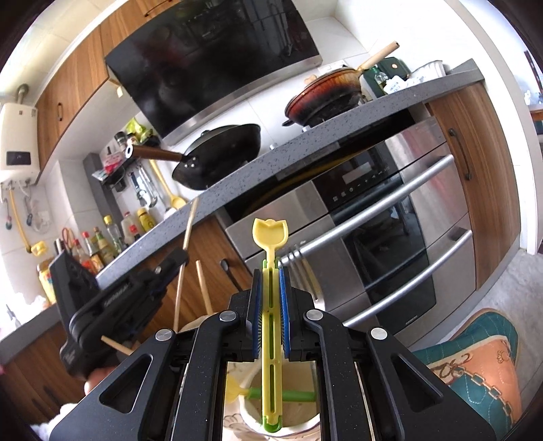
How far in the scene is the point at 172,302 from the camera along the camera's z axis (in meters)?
0.446

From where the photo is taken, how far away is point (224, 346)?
67 millimetres

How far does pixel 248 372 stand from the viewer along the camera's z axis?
0.419ft

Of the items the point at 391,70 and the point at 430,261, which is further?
the point at 391,70

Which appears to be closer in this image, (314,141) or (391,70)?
(314,141)

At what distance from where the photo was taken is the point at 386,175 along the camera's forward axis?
389mm

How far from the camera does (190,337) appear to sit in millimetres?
72

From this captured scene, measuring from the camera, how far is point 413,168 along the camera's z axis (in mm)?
381

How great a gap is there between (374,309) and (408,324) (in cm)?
18.6

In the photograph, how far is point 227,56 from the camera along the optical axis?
0.696 m

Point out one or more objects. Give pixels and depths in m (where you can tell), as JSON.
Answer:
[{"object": "patterned teal cloth", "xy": [482, 360]}, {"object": "yellow tulip-topped utensil", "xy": [270, 244], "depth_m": 0.136}]

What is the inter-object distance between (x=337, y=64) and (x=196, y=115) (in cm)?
77.7

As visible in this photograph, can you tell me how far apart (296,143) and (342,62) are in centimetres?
92.6

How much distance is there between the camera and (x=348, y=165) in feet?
1.280

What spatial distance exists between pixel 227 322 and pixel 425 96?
0.573 m

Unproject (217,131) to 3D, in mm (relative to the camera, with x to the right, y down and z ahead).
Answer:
(-163, -280, 572)

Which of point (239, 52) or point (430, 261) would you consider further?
point (239, 52)

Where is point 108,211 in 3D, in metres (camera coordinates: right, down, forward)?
(-0.899, -0.071, 0.896)
